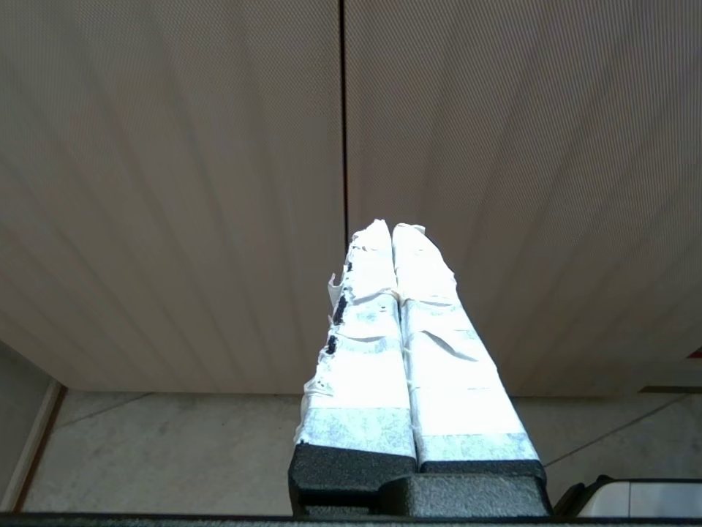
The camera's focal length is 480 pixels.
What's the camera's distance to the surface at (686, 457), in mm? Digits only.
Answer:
700
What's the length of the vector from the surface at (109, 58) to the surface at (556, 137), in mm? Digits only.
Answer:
268
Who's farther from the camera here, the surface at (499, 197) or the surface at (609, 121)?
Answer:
surface at (499, 197)
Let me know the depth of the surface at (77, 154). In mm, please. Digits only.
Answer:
320
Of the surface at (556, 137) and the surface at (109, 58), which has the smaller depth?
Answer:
surface at (109, 58)
